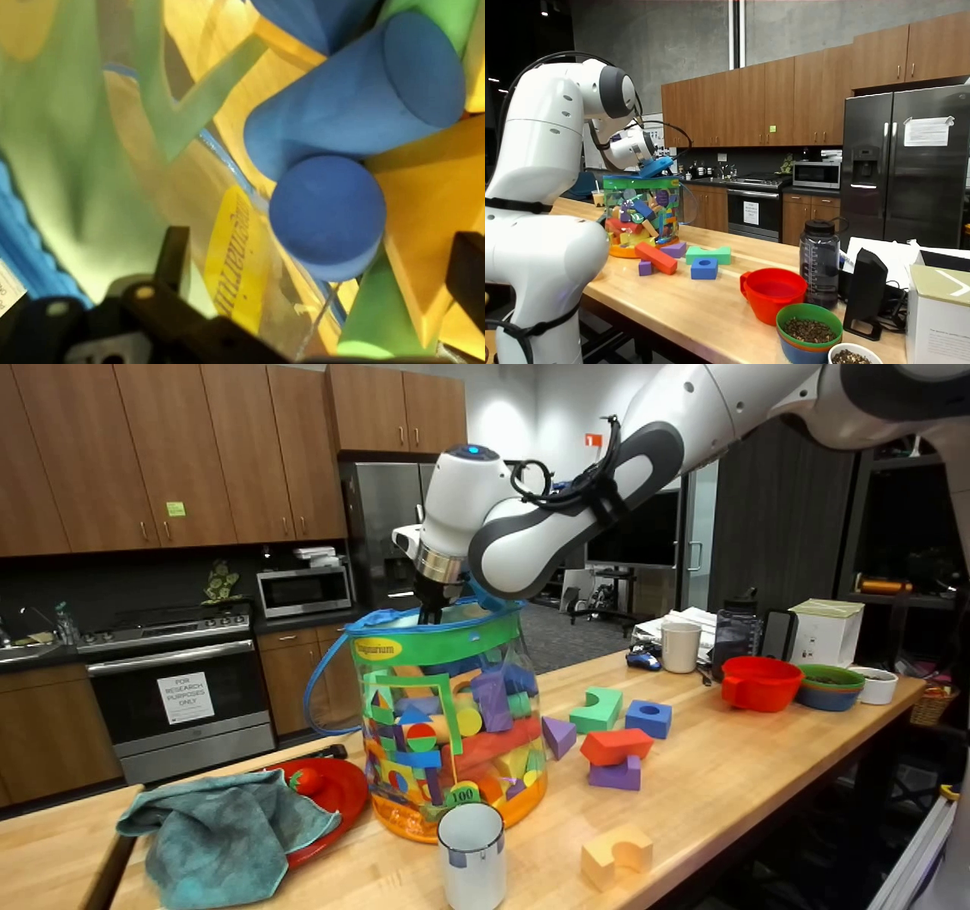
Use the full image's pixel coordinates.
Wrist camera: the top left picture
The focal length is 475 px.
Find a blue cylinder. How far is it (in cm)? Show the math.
Location: (326, 212)
Edges: (287, 171), (373, 257)
Apparent size = sqrt((373 - 287)^2 + (257 - 171)^2) = 122 px
Actual size ≈ 4.4 cm
Depth = focal length * actual size / apparent size = 475 * 4.4 / 122 = 17.1 cm
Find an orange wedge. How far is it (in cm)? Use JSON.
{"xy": [447, 195], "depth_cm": 18.5}
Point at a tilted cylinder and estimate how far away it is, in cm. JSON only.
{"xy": [349, 98], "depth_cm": 15.4}
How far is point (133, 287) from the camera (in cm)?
11.4
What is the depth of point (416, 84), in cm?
14.6
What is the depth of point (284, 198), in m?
0.178
